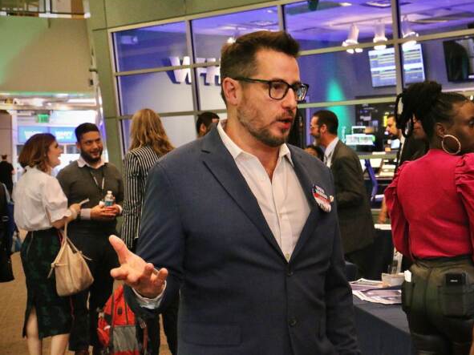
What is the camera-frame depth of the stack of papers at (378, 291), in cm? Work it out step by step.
Edges: (351, 288), (400, 295)
Actual size across the line of sight: about 27.1 cm
Size in the image = sqrt((400 - 351)^2 + (295 - 288)^2) = 49 px
Focal length: about 740 px
Depth = focal length * actual size / size in the image = 740 * 27.1 / 49 = 409.3 cm
